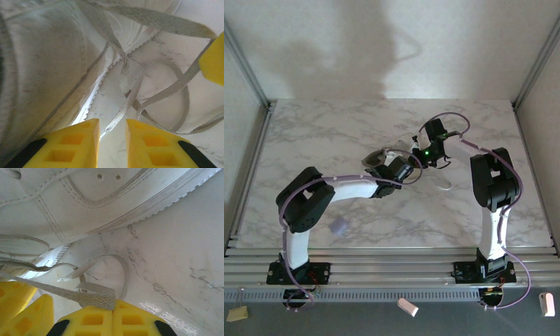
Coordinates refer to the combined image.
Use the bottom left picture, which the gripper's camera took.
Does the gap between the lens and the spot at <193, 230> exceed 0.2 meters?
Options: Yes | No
No
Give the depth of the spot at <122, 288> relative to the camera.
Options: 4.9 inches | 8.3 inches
4.9 inches
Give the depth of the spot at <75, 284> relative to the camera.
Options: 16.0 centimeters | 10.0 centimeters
16.0 centimeters
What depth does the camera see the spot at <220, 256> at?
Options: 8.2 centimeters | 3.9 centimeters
8.2 centimeters
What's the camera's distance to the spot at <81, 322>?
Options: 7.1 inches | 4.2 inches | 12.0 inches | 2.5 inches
2.5 inches
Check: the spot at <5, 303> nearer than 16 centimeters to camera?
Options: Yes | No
Yes
